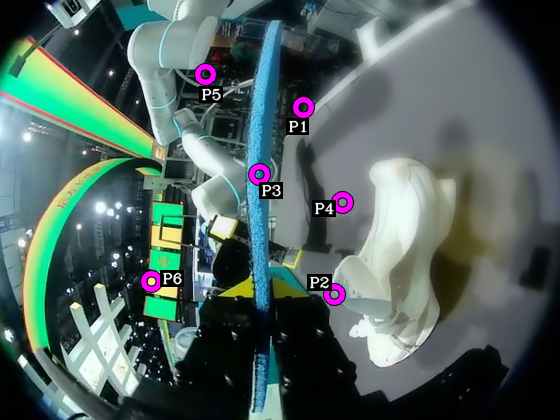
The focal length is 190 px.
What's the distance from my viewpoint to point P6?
5.03 metres.
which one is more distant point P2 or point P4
Point P4.
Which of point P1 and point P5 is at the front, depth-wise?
Point P5.
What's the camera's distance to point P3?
0.06 metres.
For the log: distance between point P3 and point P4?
0.40 metres.
